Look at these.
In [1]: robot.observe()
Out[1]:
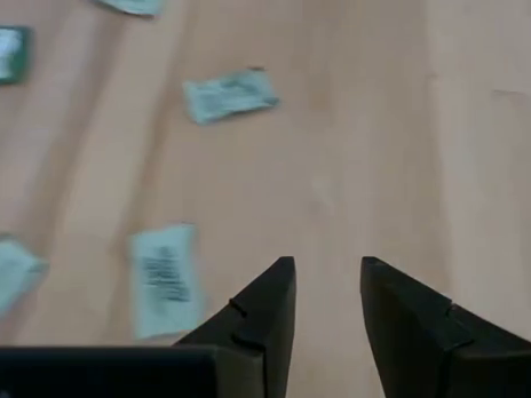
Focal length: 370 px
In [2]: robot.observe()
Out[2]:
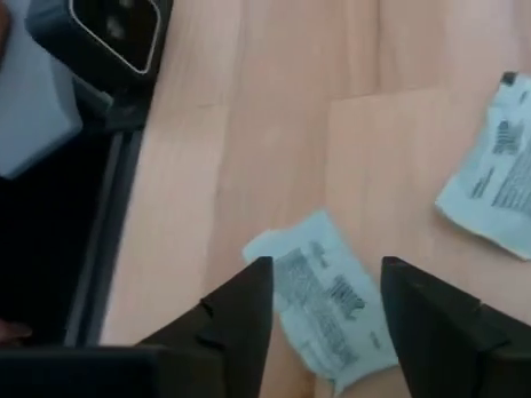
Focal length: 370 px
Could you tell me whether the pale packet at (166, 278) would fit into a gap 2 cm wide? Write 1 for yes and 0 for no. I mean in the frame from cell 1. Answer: 0
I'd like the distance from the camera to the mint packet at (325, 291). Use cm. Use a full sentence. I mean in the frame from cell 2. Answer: From where the picture was taken, the mint packet at (325, 291) is about 12.8 cm away.
